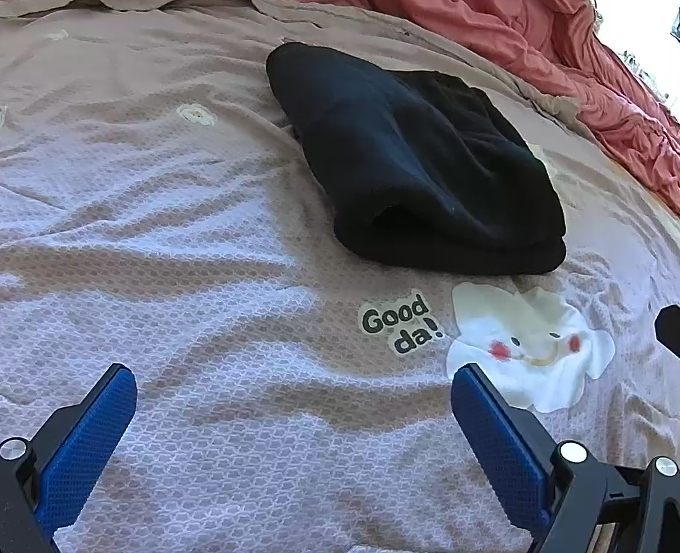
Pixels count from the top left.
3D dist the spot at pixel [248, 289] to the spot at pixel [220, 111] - 182 mm
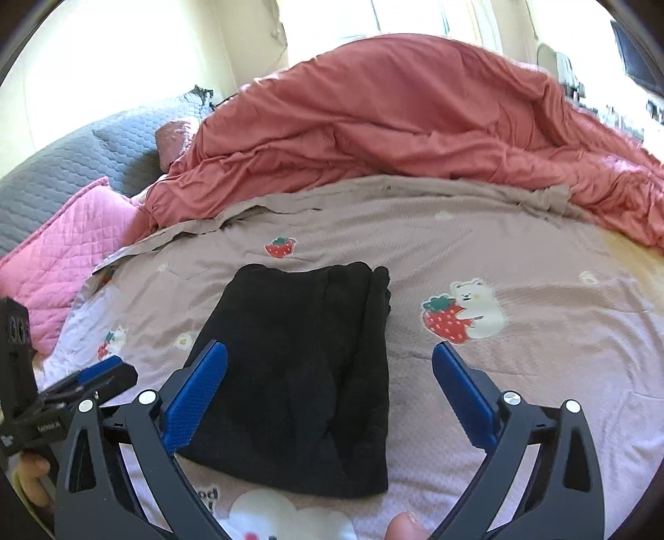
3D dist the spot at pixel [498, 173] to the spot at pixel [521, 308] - 297 mm
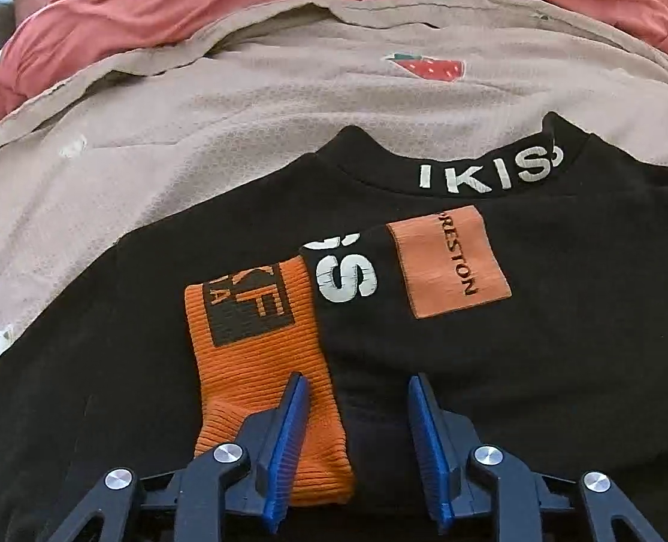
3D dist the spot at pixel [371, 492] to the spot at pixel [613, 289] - 127 mm
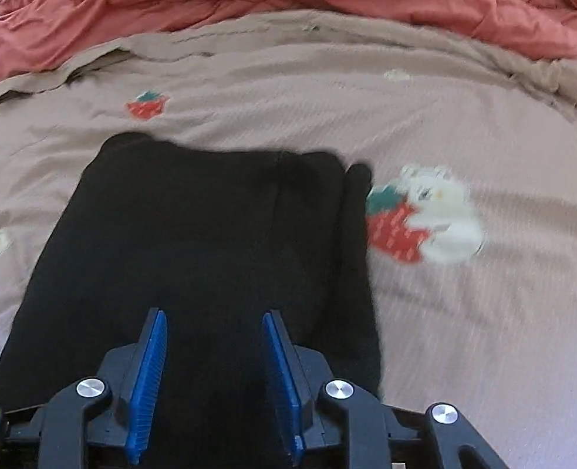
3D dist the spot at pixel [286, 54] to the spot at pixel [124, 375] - 398 mm
